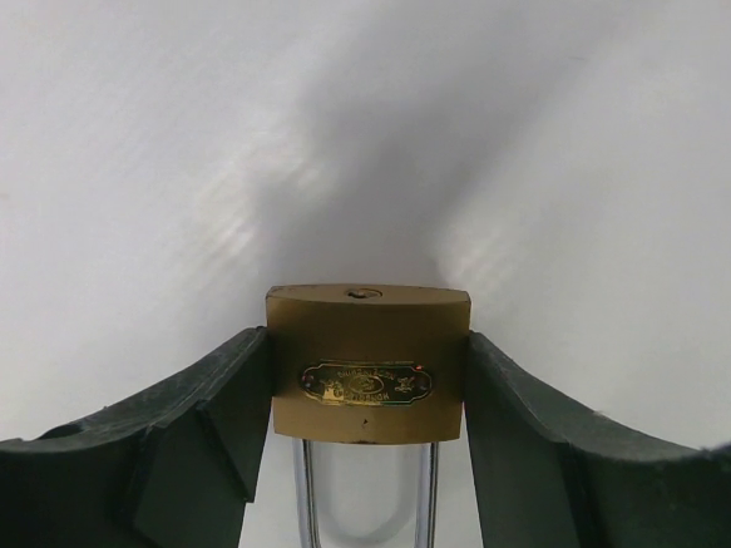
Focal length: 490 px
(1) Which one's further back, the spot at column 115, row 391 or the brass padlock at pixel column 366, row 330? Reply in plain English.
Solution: Checking the spot at column 115, row 391 against the brass padlock at pixel column 366, row 330, the farther from the camera turns out to be the spot at column 115, row 391.
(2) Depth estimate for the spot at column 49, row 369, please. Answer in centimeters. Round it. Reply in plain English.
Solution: The image puts the spot at column 49, row 369 at a depth of 16 cm.
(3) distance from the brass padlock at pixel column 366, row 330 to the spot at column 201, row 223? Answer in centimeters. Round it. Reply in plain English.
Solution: The vector from the brass padlock at pixel column 366, row 330 to the spot at column 201, row 223 has a length of 6 cm.
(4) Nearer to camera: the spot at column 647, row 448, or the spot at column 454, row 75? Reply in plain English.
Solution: Between the spot at column 647, row 448 and the spot at column 454, row 75, the one closer to the camera is the spot at column 647, row 448.
